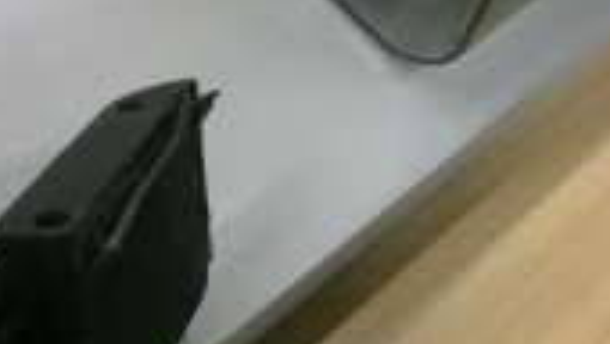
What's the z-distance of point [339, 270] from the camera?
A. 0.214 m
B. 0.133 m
B
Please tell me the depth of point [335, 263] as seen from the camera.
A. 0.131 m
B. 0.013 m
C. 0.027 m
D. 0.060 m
A
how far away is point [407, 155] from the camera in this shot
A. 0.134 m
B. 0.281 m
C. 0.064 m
A
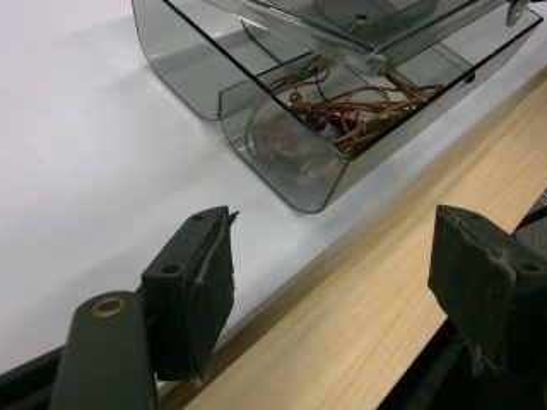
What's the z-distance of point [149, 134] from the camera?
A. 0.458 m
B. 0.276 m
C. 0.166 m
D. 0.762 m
C
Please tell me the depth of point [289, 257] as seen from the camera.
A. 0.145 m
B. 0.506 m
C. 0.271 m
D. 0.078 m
A
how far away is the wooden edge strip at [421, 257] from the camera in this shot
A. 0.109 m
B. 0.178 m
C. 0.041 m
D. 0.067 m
B
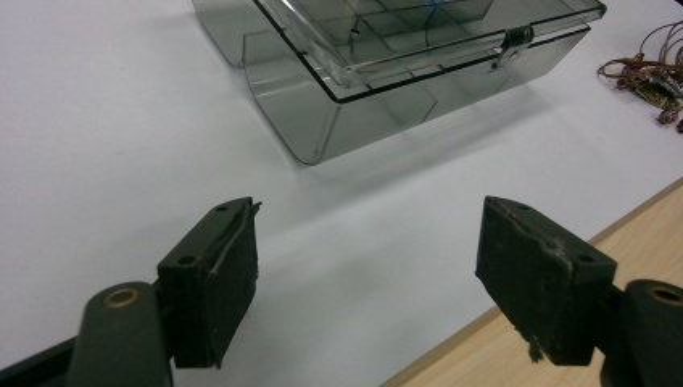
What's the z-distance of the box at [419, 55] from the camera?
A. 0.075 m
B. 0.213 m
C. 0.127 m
C
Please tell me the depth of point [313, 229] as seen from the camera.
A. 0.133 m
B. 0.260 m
A
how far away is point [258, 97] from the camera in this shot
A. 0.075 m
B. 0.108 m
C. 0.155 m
C
